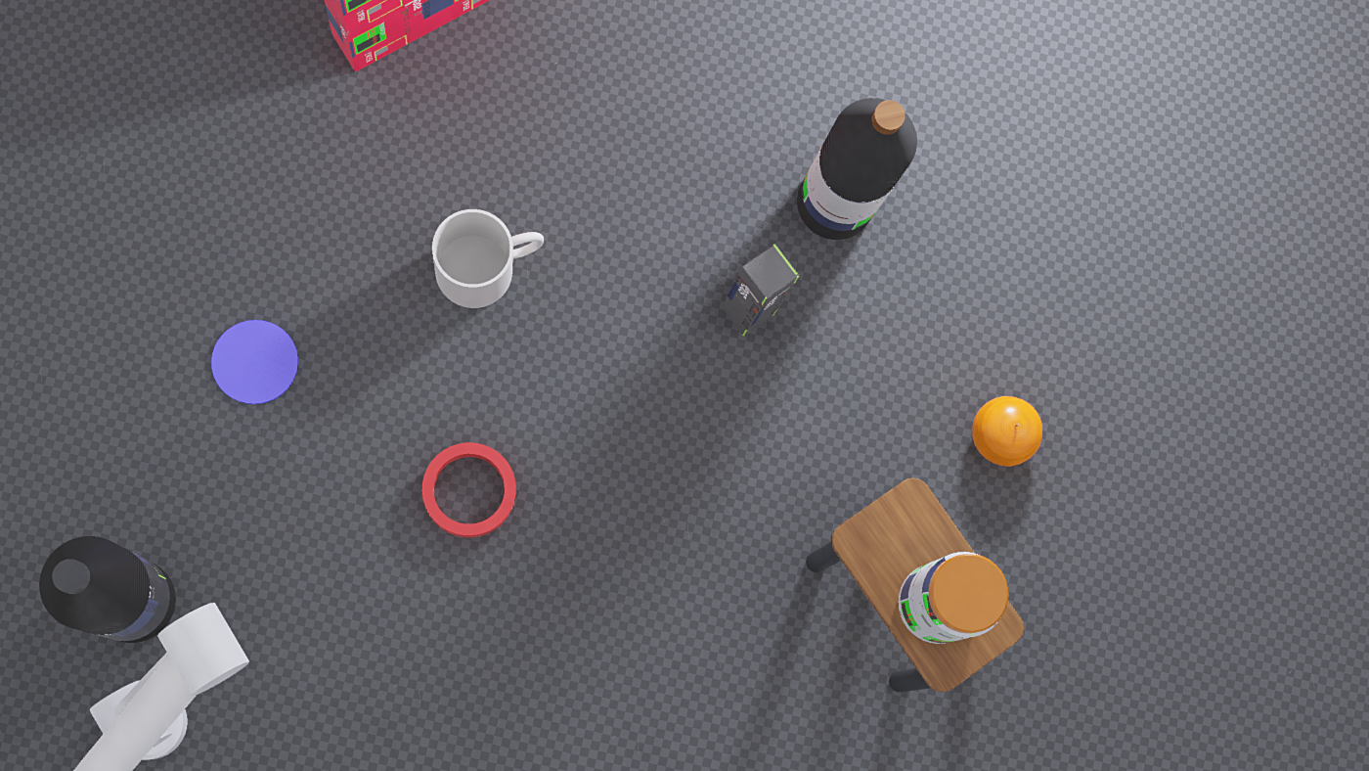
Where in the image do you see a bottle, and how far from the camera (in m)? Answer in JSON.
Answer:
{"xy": [857, 167], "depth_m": 1.944}

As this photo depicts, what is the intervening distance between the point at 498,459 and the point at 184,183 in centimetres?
46.3

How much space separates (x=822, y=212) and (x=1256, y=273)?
0.523m

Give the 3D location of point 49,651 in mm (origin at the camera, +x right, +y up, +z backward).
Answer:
(-663, -277, -2019)

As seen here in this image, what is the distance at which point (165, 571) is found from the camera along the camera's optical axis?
2.045 m

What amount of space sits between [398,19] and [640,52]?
28.2 cm

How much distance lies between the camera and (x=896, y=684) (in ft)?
6.764

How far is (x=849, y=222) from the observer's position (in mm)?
2109

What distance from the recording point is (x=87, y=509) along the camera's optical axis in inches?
80.66

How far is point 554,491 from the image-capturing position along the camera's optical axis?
209.9 centimetres

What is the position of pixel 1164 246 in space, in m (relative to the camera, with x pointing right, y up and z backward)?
(0.550, 0.160, -2.217)

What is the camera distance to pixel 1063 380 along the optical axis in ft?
7.141

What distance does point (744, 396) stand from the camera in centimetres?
213.8

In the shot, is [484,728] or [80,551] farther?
[484,728]

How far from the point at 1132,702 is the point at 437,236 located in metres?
0.908

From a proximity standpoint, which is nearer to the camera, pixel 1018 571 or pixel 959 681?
pixel 959 681

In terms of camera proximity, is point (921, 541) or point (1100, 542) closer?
point (921, 541)

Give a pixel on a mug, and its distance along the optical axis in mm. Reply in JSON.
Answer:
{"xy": [477, 256], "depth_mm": 2134}

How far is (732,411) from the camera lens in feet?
7.002
